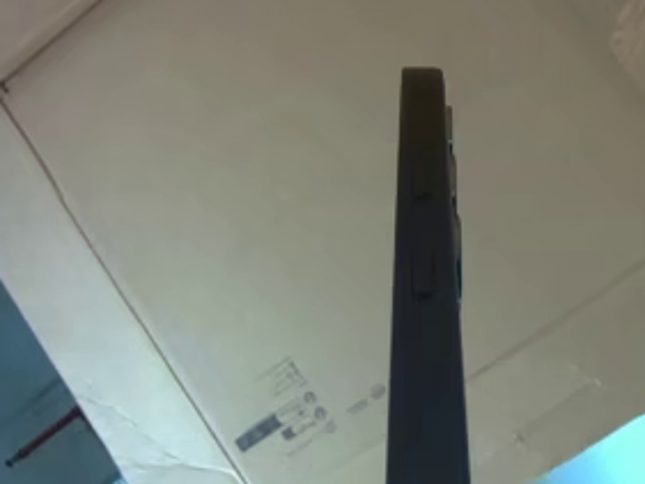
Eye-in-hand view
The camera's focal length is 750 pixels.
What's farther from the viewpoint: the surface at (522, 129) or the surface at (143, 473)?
the surface at (143, 473)

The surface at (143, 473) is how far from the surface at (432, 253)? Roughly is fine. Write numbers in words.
one hundred two centimetres

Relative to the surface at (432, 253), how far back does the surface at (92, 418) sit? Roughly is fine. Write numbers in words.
ninety-six centimetres

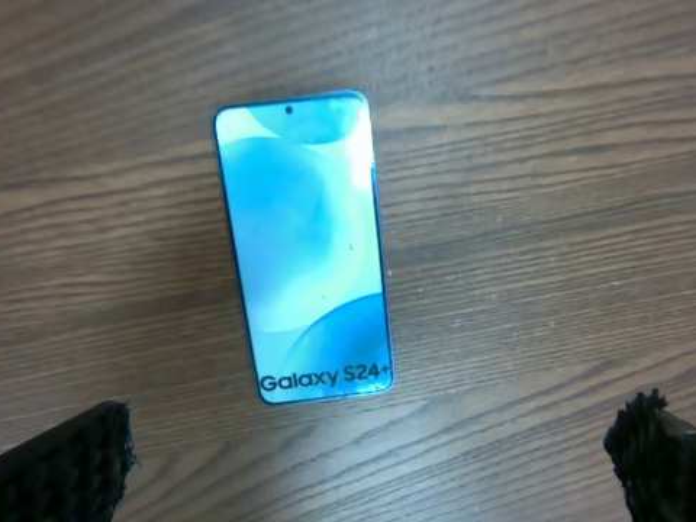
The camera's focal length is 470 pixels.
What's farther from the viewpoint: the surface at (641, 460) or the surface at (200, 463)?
the surface at (200, 463)

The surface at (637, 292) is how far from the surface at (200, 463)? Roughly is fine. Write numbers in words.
twenty-seven centimetres

